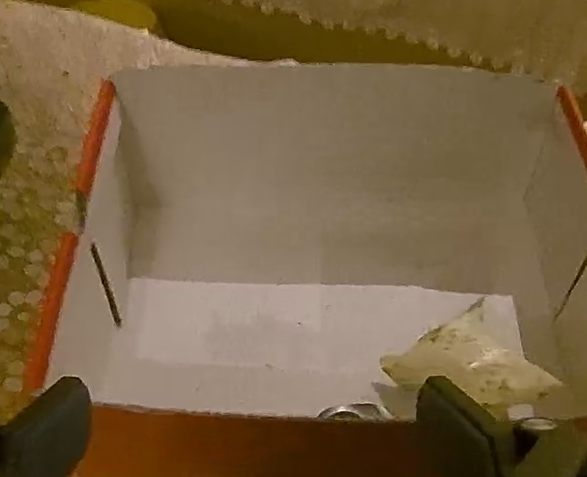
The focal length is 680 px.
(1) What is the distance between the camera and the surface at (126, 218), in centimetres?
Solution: 42.3 centimetres
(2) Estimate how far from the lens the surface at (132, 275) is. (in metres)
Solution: 0.429 metres
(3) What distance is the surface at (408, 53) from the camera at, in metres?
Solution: 1.049 metres
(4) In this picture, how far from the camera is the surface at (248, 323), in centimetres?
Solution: 40.9 centimetres
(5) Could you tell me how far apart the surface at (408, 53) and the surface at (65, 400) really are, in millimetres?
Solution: 1009 millimetres
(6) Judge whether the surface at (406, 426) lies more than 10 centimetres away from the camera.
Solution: yes
